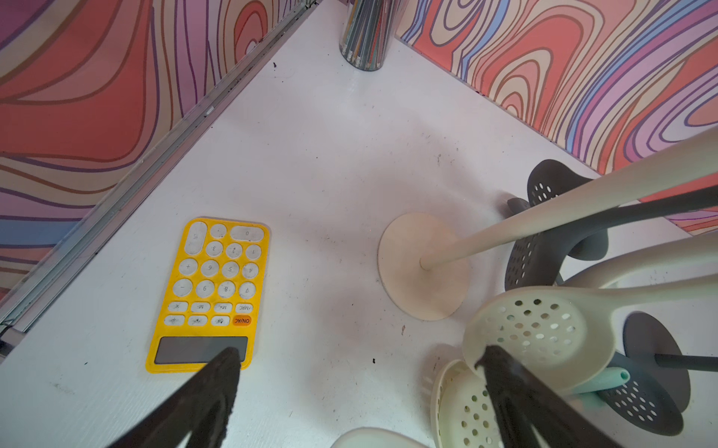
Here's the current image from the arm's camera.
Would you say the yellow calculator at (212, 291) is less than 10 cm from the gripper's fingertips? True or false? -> false
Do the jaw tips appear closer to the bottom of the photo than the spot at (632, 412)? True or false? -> false
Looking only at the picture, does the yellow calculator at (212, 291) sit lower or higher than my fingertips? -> higher
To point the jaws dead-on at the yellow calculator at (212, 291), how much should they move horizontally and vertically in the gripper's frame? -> 14.8 cm to the left, 8.3 cm down
